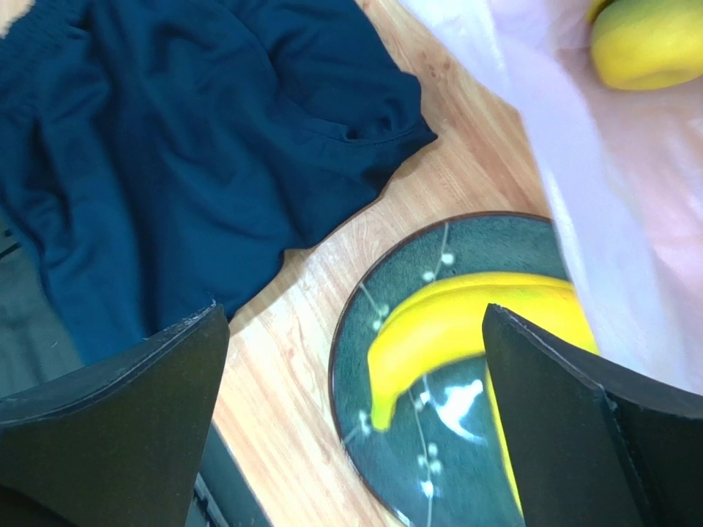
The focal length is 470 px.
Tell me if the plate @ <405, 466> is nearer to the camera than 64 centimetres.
Yep

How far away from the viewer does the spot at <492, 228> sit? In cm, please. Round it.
Around 30 centimetres

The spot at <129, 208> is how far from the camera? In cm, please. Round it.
Around 32 centimetres

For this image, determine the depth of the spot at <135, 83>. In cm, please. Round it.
Around 34 centimetres

